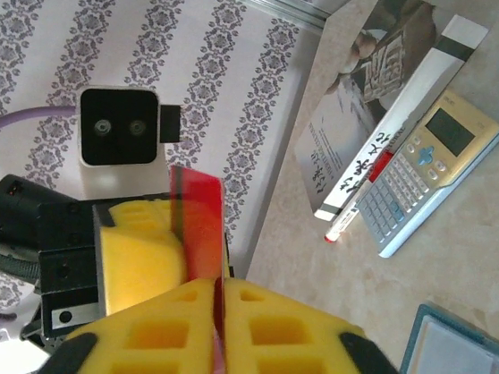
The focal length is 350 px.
If you numbered the gold calculator @ [427, 169] and the red card @ [200, 223] from right to left, which would get number 1: the gold calculator @ [427, 169] or the red card @ [200, 223]?
the gold calculator
Once the photo is flipped top to bottom, which side of the frame holds the gold calculator @ [427, 169], left or right?
right
If a portrait-mode effect kept the foreground crisp and blurred the background, which of the gold calculator @ [427, 169] or the red card @ [200, 223] would end up sharper?
the red card
